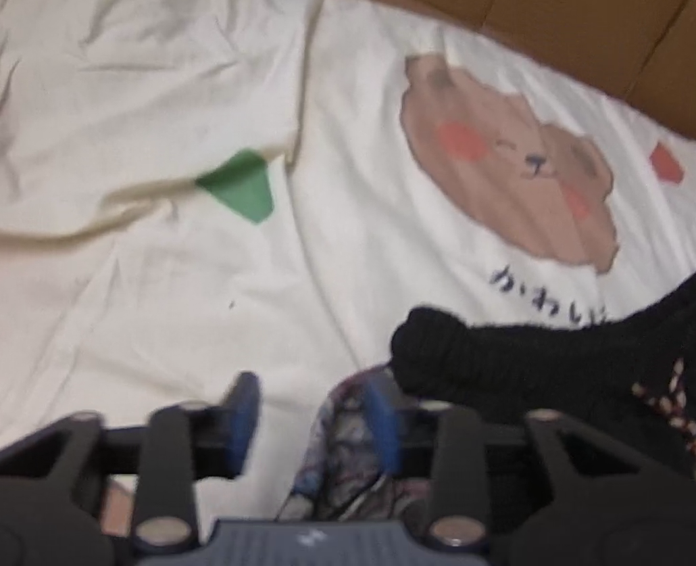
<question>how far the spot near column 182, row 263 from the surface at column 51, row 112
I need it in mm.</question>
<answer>That's roughly 127 millimetres.</answer>
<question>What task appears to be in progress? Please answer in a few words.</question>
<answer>Handling garments or cloth</answer>
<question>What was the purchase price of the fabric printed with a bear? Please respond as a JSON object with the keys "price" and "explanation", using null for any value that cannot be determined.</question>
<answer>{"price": null, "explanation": "The purchase price of the fabric cannot be determined from the photo."}</answer>
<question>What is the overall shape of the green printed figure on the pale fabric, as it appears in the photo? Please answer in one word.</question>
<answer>Triangular</answer>
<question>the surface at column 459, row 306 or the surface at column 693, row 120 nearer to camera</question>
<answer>The surface at column 459, row 306 is in front.</answer>
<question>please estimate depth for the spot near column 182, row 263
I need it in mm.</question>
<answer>Maybe 214 millimetres.</answer>
